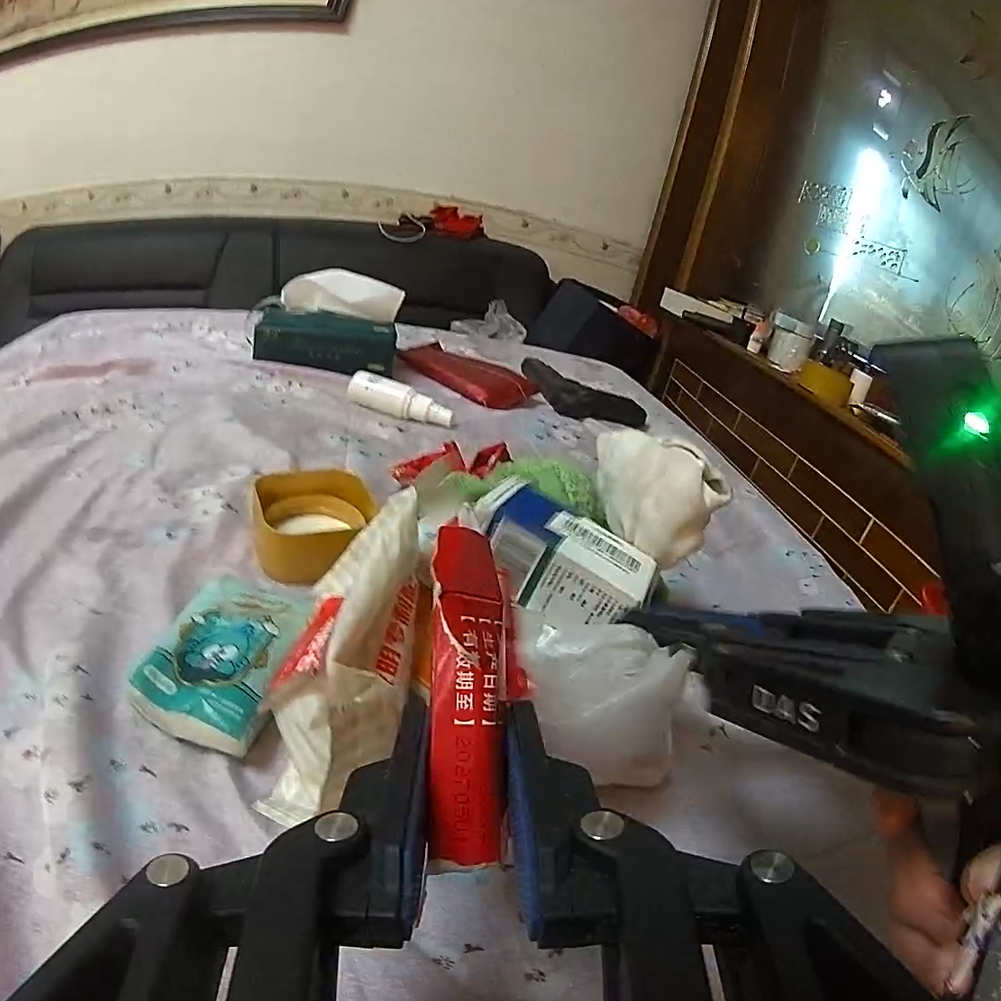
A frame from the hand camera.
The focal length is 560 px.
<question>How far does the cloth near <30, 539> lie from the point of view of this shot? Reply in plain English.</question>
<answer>The distance from the camera to the cloth near <30, 539> is 240 millimetres.</answer>
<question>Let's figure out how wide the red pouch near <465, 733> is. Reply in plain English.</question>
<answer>The red pouch near <465, 733> has a width of 13 millimetres.</answer>
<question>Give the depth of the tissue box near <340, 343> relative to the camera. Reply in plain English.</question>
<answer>The camera is separated from the tissue box near <340, 343> by 503 millimetres.</answer>
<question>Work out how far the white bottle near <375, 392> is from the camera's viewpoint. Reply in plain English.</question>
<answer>From the viewpoint of this photo, the white bottle near <375, 392> is 461 millimetres away.</answer>
